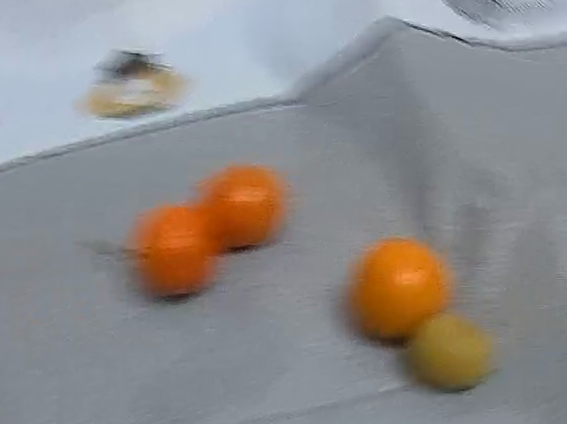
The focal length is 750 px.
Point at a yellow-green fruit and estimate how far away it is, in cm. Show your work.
Location: (451, 351)
Opposite edges: (420, 327), (480, 383)
Span in the image = sqrt((480 - 420)**2 + (383 - 327)**2) = 82 px
Actual span ~ 3.1 cm
Depth = focal length * actual span / span in the image = 750 * 3.1 / 82 = 28.4 cm
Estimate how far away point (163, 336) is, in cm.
30.4
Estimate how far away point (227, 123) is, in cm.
40.5
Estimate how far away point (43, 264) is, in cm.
34.0
